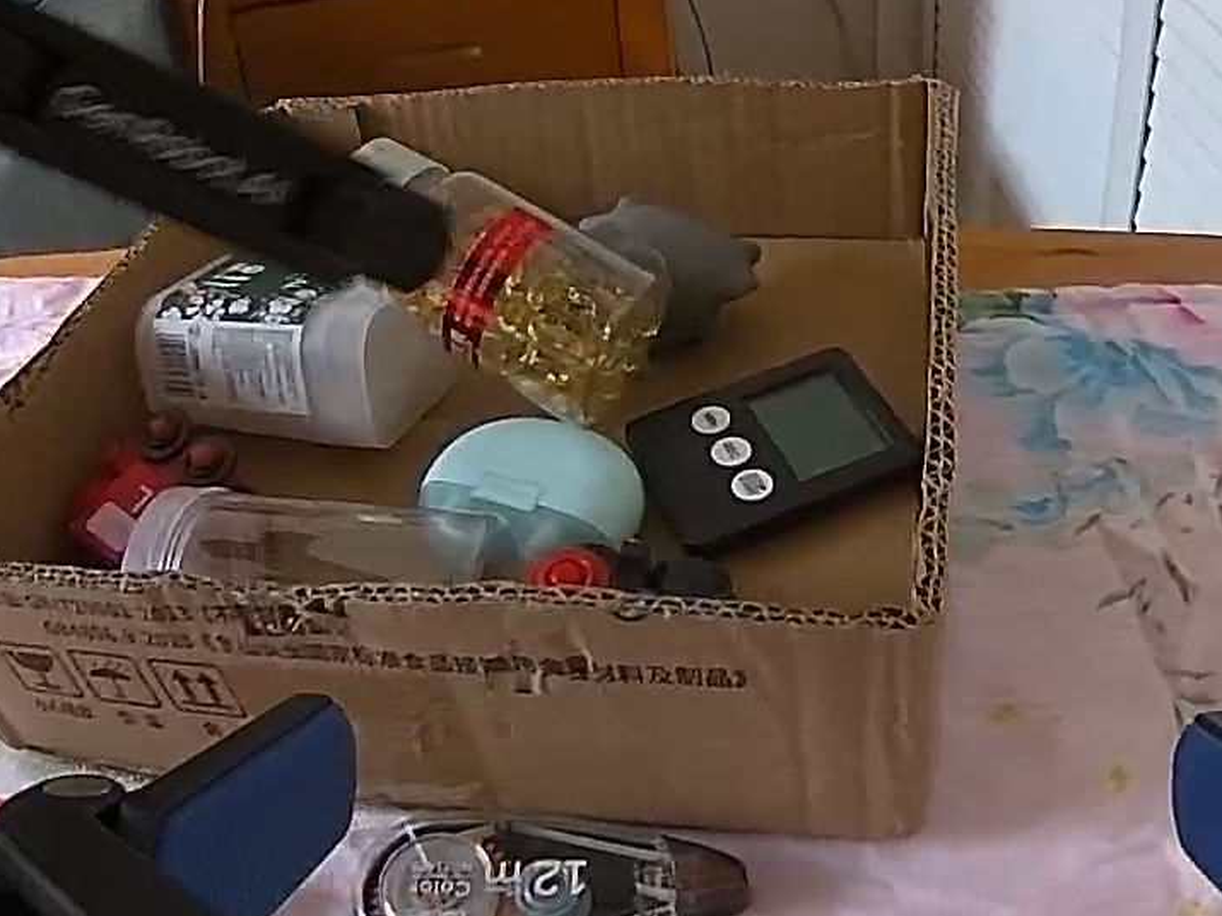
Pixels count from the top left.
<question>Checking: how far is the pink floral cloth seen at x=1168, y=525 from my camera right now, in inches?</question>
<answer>Maybe 13.5 inches.</answer>
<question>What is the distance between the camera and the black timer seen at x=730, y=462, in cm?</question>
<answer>Somewhere near 33.6 centimetres.</answer>
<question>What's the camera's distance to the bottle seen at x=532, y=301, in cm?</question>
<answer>The bottle seen at x=532, y=301 sits about 31.6 centimetres away.</answer>
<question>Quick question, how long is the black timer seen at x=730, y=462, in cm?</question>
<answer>Roughly 6.9 centimetres at its longest.</answer>
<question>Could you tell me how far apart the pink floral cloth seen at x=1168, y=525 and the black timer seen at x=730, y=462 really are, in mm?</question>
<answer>roughly 123 millimetres</answer>
